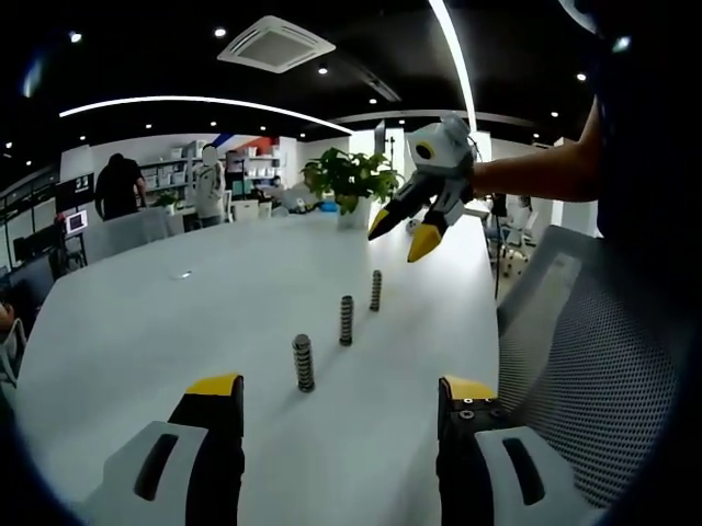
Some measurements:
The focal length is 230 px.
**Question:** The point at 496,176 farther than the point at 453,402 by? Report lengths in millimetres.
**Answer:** 192 millimeters.

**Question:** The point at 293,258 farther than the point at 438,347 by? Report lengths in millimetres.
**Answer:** 304 millimeters.

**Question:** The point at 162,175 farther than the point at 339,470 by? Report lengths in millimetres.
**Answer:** 3324 millimeters.

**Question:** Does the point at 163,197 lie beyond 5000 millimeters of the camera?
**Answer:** No.

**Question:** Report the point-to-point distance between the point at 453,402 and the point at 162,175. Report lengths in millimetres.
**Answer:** 5557 millimeters.

